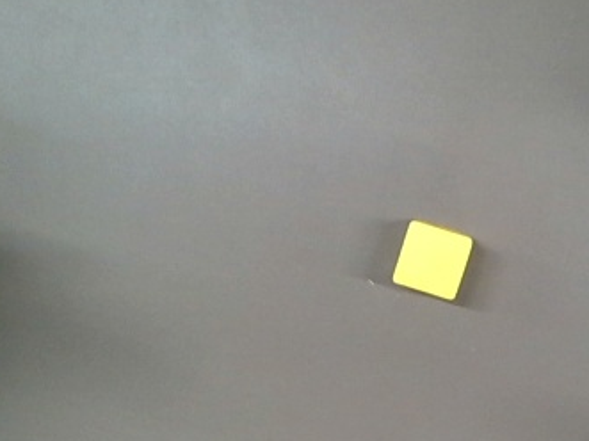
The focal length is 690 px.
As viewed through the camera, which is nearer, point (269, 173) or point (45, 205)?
point (269, 173)

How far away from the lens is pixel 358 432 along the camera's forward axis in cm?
57.4

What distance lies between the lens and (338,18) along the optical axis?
0.573 meters

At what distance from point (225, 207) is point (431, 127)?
0.605ft

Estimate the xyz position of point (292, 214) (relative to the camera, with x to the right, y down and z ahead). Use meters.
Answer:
(0.000, -0.004, 0.585)

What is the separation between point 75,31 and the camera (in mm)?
626

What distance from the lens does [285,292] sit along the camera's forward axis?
58.8cm

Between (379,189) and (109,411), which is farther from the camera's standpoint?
(109,411)

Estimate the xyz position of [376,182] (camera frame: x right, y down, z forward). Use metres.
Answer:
(0.068, -0.031, 0.568)

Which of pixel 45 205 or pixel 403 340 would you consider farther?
pixel 45 205

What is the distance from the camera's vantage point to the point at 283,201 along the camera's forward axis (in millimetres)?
587

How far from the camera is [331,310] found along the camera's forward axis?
0.578m

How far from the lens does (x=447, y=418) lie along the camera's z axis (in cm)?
55.6

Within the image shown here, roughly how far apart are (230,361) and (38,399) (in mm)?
184

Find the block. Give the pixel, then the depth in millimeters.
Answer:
(433, 262), 512 millimeters

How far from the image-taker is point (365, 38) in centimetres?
56.8

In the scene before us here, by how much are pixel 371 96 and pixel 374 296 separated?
0.533 ft

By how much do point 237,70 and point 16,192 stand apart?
223 millimetres
